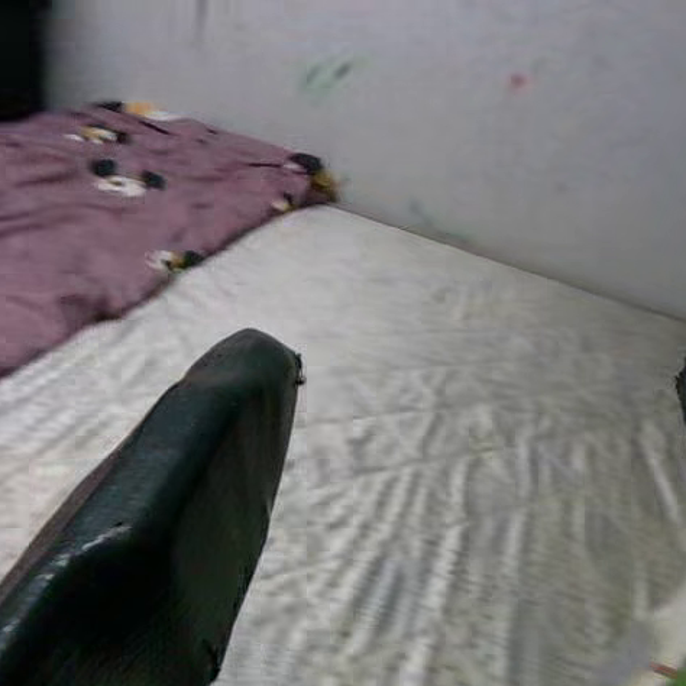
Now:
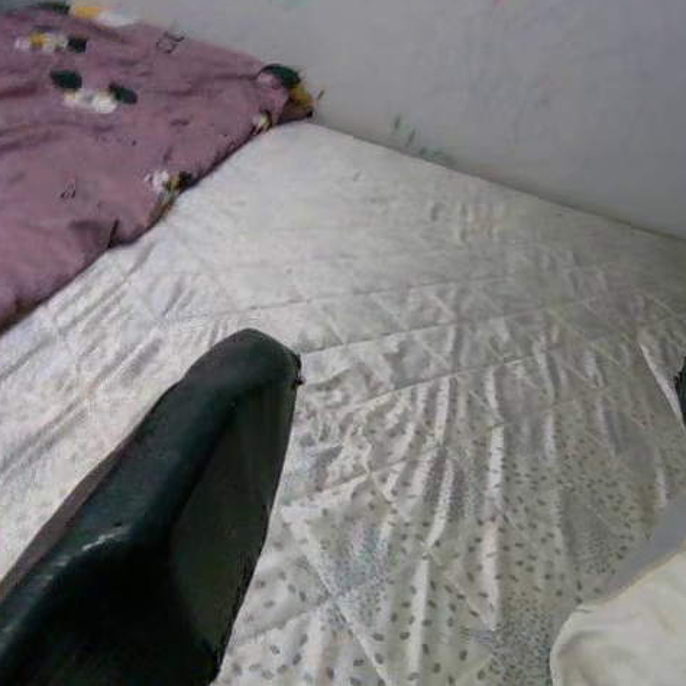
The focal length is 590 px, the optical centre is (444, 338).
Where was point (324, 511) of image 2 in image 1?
hidden
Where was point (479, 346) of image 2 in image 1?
[456, 434]
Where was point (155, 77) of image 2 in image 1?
[186, 165]
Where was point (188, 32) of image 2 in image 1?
[225, 126]
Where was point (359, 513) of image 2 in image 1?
[272, 615]
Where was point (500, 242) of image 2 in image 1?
[502, 325]
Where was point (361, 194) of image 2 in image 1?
[365, 275]
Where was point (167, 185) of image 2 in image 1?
[167, 263]
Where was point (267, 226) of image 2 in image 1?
[259, 304]
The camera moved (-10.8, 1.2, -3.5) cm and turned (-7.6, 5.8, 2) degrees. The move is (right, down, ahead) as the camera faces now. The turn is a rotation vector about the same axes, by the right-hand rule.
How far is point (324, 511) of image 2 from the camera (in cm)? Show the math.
Same point in image 1: hidden, so can't triangulate
Depth by eye ≈ 51.9 cm
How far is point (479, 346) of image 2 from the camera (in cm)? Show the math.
Same point in image 1: (456, 434)
Lens distortion: small
Without the rotation = (456, 434) rotated by (7.6, -5.8, -2) degrees = (398, 356)
Shift in x = 398 - 479 = -81 px
Pixels from centre = 398 - 444 = -46 px
Depth = (focal length * move right - pixels from centre * move ahead) / shift = (590 * (-10.8) - (-46) * (-3.5)) / (-81) = (-6372 - 161) / (-81) = -6533 / (-81) = 80.7 cm
